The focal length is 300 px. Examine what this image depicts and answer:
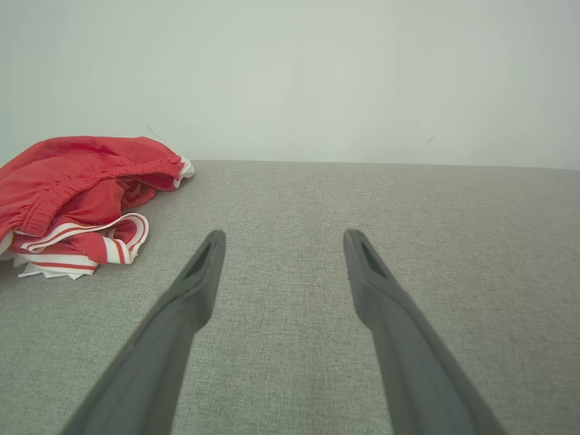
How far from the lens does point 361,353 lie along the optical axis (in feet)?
0.651

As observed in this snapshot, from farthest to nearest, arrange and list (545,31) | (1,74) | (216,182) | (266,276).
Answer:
(1,74)
(545,31)
(216,182)
(266,276)

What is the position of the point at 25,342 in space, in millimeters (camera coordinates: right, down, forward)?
(-204, 96, 207)

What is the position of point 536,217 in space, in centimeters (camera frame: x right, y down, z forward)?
(27.0, 0.0, 32.0)

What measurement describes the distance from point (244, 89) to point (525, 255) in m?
0.531

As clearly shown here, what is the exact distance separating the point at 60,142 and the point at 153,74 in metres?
0.327

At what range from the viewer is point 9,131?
0.658 meters

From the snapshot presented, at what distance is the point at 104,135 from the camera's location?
2.133 feet

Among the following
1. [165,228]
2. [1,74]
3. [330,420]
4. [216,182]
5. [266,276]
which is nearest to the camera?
[330,420]

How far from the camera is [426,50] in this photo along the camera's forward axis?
1.776 ft

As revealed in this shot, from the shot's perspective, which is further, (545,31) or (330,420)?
(545,31)

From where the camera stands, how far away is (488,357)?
19.3 cm

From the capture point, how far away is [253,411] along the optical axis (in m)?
0.173

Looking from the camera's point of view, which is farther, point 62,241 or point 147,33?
point 147,33

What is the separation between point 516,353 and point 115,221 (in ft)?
1.154

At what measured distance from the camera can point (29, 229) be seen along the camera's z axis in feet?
0.780

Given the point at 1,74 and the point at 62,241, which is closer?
the point at 62,241

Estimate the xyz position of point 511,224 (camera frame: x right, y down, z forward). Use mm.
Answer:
(231, 7, 307)

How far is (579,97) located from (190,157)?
798mm

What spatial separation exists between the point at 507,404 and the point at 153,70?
708 mm

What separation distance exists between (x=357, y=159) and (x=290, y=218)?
0.376 metres

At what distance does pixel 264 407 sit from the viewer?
0.174 m

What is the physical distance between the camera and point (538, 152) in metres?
0.616
